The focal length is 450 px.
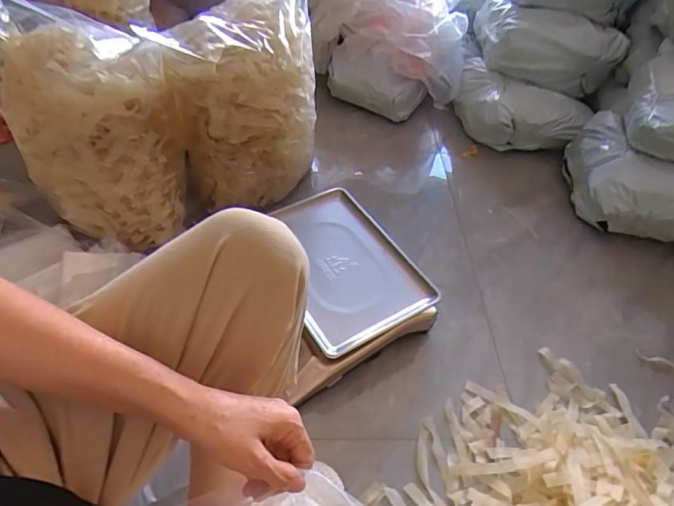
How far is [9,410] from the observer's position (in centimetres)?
35.7

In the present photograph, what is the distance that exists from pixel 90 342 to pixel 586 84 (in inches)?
49.46

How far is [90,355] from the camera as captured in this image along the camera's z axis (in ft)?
1.064

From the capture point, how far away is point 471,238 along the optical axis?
1.010 metres

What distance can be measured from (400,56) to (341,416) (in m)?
0.872

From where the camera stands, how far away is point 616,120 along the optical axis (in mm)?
1014

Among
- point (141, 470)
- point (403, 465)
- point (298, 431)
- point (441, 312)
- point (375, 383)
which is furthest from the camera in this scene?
point (441, 312)

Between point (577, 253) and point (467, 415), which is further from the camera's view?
point (577, 253)

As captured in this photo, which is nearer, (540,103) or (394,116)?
(540,103)

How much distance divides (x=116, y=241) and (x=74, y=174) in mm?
163

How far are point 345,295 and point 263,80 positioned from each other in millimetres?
409

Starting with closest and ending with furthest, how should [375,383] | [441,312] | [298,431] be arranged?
[298,431], [375,383], [441,312]

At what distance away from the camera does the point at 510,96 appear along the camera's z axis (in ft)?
3.545

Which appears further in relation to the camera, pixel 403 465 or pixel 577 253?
pixel 577 253

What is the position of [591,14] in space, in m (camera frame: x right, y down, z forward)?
(0.633, -0.590, 1.112)

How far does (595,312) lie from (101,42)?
1.020 m

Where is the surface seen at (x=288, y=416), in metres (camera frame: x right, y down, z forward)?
(-0.039, 0.130, 0.358)

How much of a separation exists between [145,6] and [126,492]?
1.161 m

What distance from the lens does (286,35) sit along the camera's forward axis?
83.0cm

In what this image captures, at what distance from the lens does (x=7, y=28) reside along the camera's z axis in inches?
29.36

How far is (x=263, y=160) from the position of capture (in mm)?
908

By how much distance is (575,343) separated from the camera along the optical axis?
0.842 meters

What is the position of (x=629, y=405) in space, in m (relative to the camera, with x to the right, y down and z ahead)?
(0.505, 0.262, 0.771)
